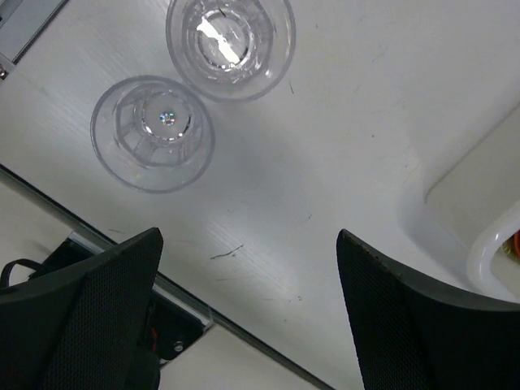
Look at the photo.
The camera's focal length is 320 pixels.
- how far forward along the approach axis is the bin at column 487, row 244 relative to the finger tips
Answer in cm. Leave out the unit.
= 6.0
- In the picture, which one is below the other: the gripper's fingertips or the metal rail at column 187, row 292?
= the metal rail at column 187, row 292
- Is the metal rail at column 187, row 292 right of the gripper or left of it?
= left
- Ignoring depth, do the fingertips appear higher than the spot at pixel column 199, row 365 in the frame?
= yes
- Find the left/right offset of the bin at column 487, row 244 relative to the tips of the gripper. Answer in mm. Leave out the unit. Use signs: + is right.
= 200
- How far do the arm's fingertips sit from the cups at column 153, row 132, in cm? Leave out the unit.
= 19.4
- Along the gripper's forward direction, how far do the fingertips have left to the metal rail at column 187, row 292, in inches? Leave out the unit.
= 3.0
